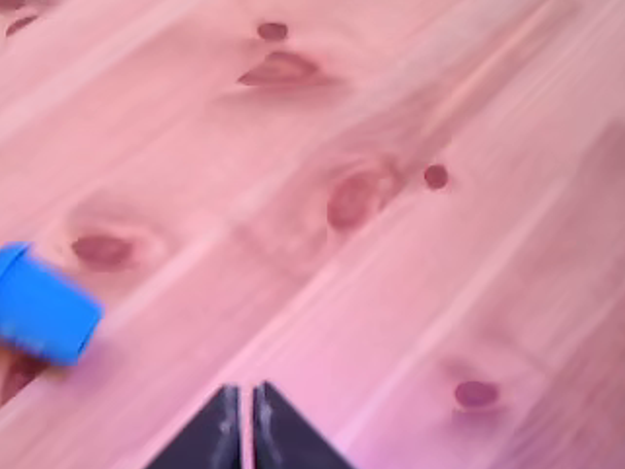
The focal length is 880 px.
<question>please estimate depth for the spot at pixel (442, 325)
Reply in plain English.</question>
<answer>Its depth is about 13.8 inches.</answer>
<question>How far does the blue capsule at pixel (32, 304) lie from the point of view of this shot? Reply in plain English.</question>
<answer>Close to 11.6 inches.</answer>
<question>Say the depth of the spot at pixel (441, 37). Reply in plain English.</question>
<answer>Maybe 17.4 inches.</answer>
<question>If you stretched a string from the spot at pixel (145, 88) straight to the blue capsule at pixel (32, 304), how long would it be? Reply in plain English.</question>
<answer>My estimate is 5.3 inches.</answer>
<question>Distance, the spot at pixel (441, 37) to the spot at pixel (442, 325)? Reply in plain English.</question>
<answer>About 6.4 inches.</answer>
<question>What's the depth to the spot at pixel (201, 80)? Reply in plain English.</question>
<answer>Roughly 15.8 inches from the viewpoint.</answer>
